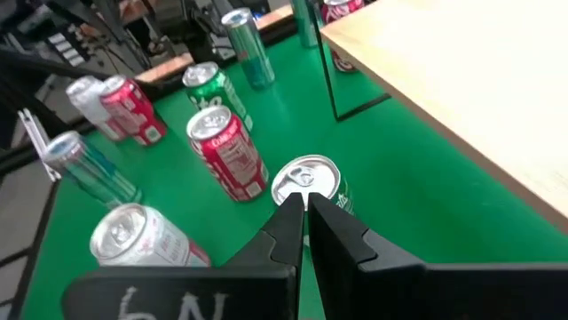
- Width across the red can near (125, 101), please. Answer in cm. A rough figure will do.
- Around 6 centimetres
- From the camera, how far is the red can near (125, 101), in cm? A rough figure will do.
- Around 48 centimetres
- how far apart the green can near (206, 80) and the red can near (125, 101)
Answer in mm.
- Around 181 millimetres
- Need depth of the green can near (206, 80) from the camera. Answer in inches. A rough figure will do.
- Around 15 inches
